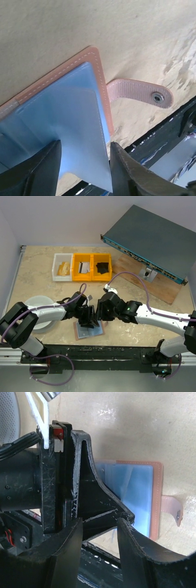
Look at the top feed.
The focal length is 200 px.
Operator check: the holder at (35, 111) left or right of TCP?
left
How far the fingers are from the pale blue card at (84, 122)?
27 millimeters
